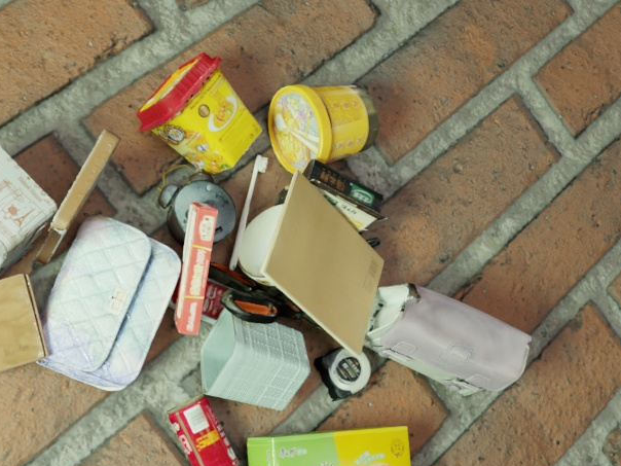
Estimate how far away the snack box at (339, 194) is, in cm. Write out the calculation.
Endpoints: (315, 160), (377, 222)
Actual size ≈ 11.6 cm
Apparent size = √((377 - 315)² + (222 - 160)²) = 88 px
Focal length ≈ 940 px
Depth = focal length × actual size / apparent size = 940 × 11.6 / 88 = 123.9 cm
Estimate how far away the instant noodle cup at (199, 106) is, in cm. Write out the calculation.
Endpoints: (164, 80), (245, 153)
Actual size ≈ 13.9 cm
Apparent size = √((245 - 164)² + (153 - 80)²) = 109 px
Depth = focal length × actual size / apparent size = 940 × 13.9 / 109 = 119.9 cm
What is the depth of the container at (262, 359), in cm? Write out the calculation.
Endpoints: (200, 348), (308, 375)
Actual size ≈ 13.9 cm
Apparent size = √((308 - 200)² + (375 - 348)²) = 111 px
Depth = focal length × actual size / apparent size = 940 × 13.9 / 111 = 117.7 cm
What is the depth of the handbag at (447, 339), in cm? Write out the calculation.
Endpoints: (374, 306), (521, 375)
Actual size ≈ 21.9 cm
Apparent size = √((521 - 374)² + (375 - 306)²) = 162 px
Depth = focal length × actual size / apparent size = 940 × 21.9 / 162 = 127.1 cm
